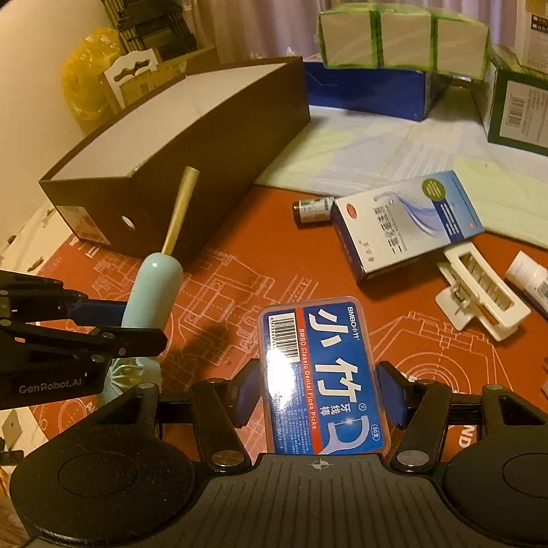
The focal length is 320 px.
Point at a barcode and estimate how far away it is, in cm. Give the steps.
Position in the image: (282, 324)
Edges: (270, 339), (296, 336)
Span in the image = √((296 − 270)² + (339 − 336)²) = 26 px
Actual span ≈ 1.2 cm
Depth = focal length × actual span ÷ span in the image = 320 × 1.2 ÷ 26 = 14.8 cm
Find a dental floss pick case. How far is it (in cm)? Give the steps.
Position in the image: (319, 377)
Edges: (263, 384), (375, 374)
Span in the image = √((375 − 263)² + (384 − 374)²) = 112 px
Actual span ≈ 4.7 cm
Depth = focal length × actual span ÷ span in the image = 320 × 4.7 ÷ 112 = 13.4 cm
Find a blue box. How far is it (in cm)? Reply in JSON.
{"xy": [389, 92], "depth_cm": 41.6}
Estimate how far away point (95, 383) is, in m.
0.117
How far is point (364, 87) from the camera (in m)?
0.431
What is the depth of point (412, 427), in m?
0.070
